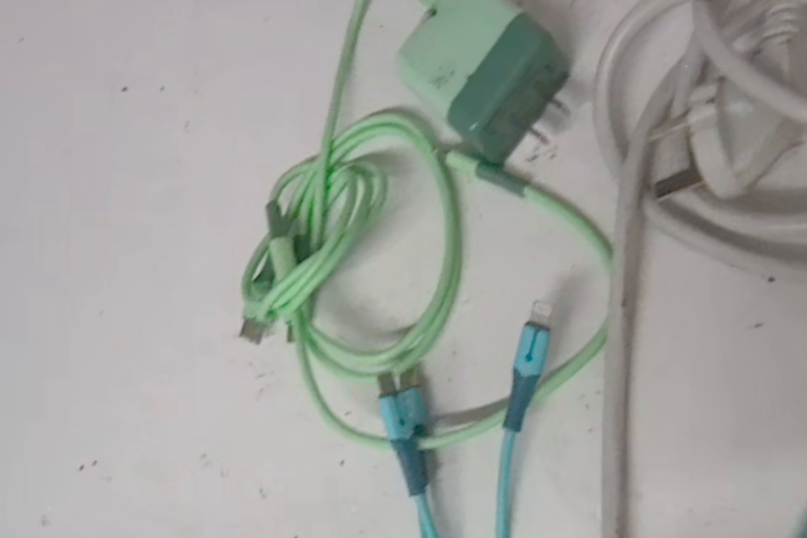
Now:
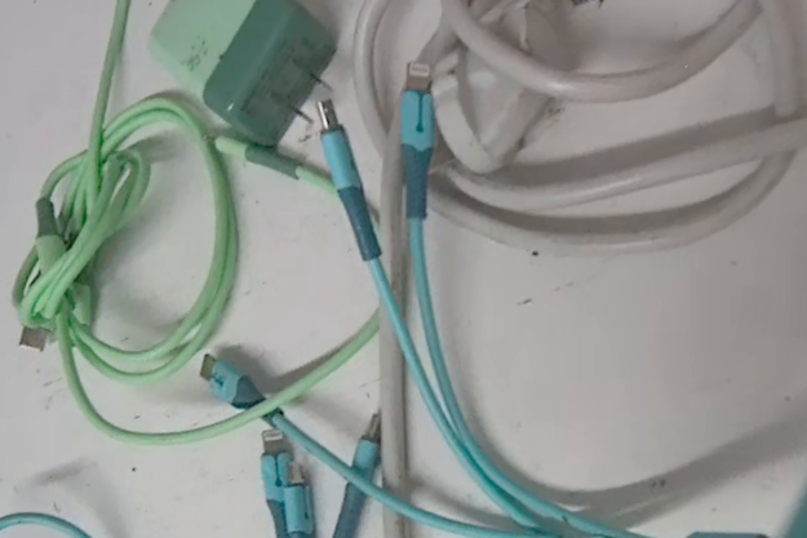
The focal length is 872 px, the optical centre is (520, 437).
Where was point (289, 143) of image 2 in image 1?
[516, 162]
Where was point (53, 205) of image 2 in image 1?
[280, 208]
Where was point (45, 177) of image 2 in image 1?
[275, 181]
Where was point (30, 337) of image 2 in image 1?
[249, 330]
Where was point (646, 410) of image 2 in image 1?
out of view
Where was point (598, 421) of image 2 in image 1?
out of view
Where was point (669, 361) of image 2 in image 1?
out of view
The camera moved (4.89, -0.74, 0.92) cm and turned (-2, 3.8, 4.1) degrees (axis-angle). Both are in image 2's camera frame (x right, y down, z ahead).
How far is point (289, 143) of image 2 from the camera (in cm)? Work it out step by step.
In image 1: (516, 162)
Lens distortion: small, but non-square pixels can throw off triangulation
Depth: about 29.1 cm
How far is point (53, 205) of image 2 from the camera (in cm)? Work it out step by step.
In image 1: (280, 208)
Lens distortion: small, but non-square pixels can throw off triangulation
Depth: about 31.6 cm
